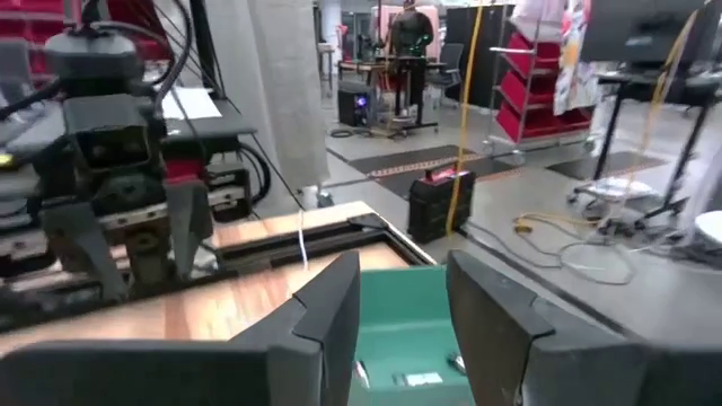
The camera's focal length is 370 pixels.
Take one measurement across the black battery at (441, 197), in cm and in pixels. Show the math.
Actual size ≈ 45.6 cm
Edge pixels: (440, 236), (442, 166)
Apparent size = √((442 - 440)² + (236 - 166)²) = 70 px
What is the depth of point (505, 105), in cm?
391.2
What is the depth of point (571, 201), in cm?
303.6
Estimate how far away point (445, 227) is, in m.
2.394
